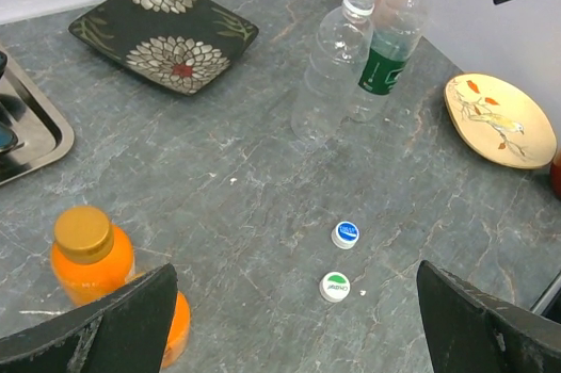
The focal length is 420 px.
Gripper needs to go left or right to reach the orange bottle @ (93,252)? My answer: left.
